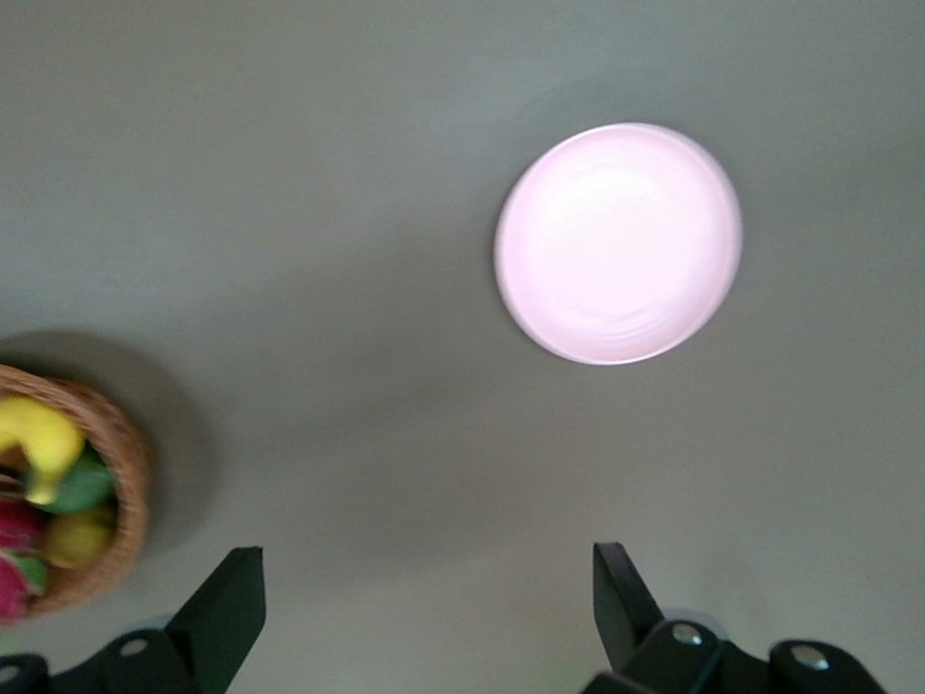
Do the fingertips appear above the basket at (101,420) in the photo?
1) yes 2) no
2
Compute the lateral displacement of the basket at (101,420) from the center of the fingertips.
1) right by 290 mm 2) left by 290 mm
2
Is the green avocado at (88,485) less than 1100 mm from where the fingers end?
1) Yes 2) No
1
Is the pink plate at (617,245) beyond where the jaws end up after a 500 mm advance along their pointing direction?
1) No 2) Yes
1
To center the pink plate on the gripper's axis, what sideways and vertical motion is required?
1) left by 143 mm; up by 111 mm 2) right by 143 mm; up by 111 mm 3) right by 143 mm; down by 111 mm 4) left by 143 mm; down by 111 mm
2
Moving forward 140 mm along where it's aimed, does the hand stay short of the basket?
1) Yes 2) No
1
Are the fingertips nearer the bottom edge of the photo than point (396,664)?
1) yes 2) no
2
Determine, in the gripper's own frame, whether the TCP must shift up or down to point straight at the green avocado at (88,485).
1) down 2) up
1
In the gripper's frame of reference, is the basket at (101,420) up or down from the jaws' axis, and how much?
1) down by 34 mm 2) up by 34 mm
1
